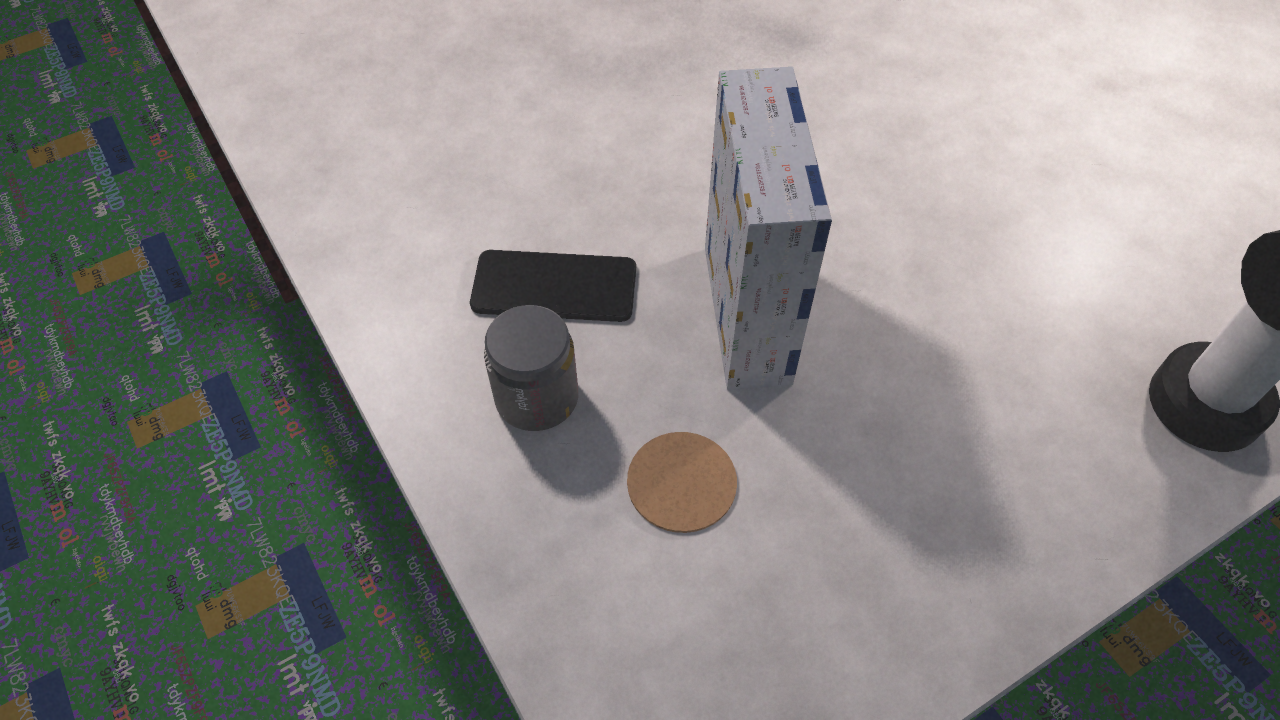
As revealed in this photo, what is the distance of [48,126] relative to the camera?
2161 mm

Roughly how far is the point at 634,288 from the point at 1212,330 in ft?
1.793

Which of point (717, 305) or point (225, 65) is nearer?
point (717, 305)

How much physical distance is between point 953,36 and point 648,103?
0.377m

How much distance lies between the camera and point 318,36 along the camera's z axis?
1.173 metres

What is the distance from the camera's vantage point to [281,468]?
1.700 m

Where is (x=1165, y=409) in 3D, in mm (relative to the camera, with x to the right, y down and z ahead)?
(458, 43, 867)

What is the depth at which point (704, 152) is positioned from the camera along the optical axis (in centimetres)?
106.6

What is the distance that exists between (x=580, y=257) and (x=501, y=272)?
7.8 cm

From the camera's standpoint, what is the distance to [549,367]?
0.803 meters

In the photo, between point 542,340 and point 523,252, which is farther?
point 523,252

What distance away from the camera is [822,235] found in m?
0.730

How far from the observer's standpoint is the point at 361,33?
1.176 meters

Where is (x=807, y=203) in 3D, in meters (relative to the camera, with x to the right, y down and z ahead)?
(0.122, -0.114, 0.725)

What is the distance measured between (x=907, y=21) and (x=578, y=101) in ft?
1.350

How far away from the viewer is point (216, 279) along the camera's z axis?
6.320 feet

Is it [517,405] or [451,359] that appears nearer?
[517,405]
